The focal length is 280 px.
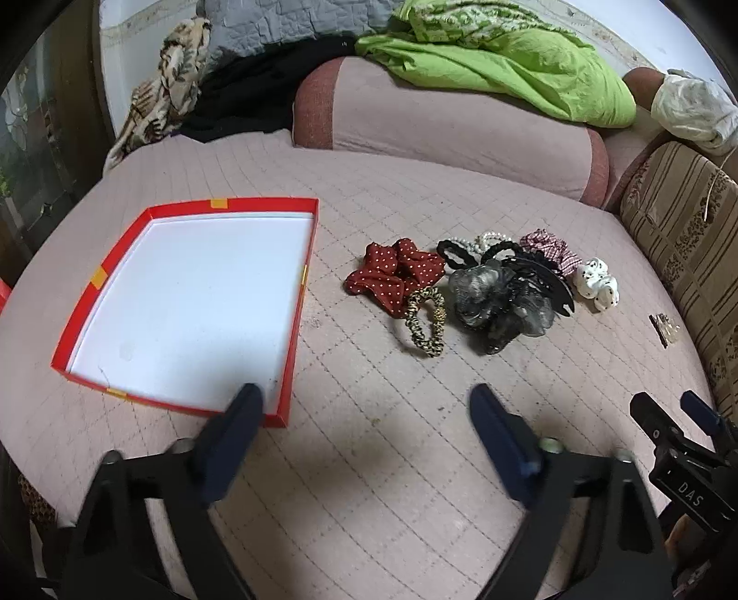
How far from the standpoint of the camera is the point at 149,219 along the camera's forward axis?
1.003ft

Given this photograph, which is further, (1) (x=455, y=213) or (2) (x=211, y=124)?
(2) (x=211, y=124)

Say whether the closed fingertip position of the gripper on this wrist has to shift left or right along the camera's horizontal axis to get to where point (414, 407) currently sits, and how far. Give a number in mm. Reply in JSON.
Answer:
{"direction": "right", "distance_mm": 36}

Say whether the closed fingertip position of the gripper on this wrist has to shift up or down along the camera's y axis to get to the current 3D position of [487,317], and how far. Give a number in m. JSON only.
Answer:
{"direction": "up", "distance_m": 0.027}

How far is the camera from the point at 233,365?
206 mm

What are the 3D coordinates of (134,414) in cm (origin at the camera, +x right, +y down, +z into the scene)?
(-19.3, 8.8, 16.4)

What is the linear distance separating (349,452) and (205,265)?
236 mm

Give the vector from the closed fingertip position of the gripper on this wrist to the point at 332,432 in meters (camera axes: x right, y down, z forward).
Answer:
(-0.024, 0.053, 0.056)

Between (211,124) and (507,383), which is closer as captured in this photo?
(507,383)

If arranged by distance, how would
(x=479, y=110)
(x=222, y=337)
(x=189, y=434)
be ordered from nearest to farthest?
(x=189, y=434) → (x=222, y=337) → (x=479, y=110)

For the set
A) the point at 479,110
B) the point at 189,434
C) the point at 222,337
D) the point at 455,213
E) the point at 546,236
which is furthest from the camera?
the point at 479,110

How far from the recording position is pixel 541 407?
8.28 inches

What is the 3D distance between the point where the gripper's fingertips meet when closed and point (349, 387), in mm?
85

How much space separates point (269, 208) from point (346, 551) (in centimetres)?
35.9

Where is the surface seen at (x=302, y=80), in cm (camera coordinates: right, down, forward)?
(-14.3, -50.8, 46.8)

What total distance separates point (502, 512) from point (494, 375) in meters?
0.120

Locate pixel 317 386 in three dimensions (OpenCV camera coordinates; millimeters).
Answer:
(-38, 59, 209)

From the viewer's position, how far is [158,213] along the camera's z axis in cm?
30.7

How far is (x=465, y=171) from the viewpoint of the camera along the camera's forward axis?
50.3 centimetres

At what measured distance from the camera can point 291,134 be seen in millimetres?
561

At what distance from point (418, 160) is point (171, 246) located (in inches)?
18.45

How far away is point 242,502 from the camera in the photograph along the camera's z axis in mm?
144

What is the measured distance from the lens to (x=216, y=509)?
13.7 centimetres

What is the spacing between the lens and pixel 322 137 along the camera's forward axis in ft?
1.694

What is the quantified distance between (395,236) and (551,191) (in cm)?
49.1

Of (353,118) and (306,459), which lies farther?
(353,118)

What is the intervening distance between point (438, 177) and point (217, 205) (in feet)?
1.199
